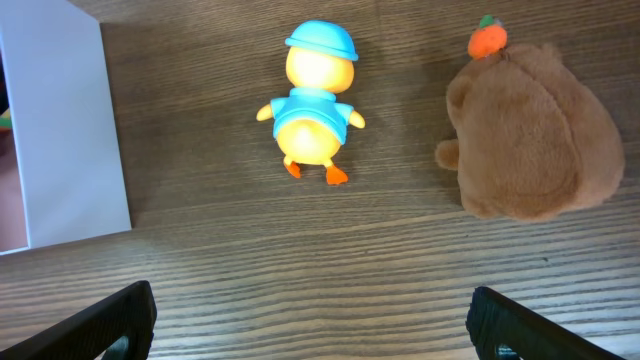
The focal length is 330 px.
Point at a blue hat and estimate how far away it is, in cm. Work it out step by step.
Pixel: (321, 36)
Edge pixels: (294, 30), (353, 44)
Size in the image = sqrt((353 - 294)^2 + (44 - 30)^2) = 61 px
Physical size: about 4.3 cm
Distance = focal length * physical size / size in the image = 330 * 4.3 / 61 = 23.3 cm
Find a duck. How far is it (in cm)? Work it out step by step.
Pixel: (312, 118)
Edge pixels: (293, 175), (340, 26)
Size in the image = sqrt((340 - 293)^2 + (175 - 26)^2) = 156 px
Physical size: about 11.3 cm
Distance = focal length * physical size / size in the image = 330 * 11.3 / 156 = 23.9 cm
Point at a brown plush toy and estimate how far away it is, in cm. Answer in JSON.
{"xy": [534, 155], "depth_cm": 17.2}
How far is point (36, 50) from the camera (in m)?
0.220
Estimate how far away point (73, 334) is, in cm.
6.4
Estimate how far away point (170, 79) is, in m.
0.281
